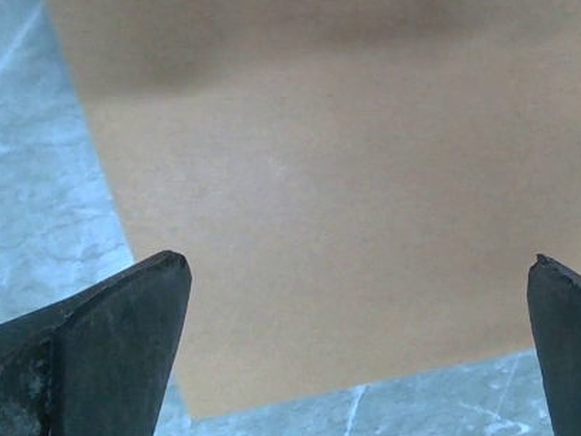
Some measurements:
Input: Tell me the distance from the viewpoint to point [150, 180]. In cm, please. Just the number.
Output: 21.7
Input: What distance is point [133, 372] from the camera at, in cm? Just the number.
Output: 12.4
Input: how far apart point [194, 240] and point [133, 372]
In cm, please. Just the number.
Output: 10.7
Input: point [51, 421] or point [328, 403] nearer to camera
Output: point [51, 421]
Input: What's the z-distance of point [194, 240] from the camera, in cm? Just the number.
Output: 22.9
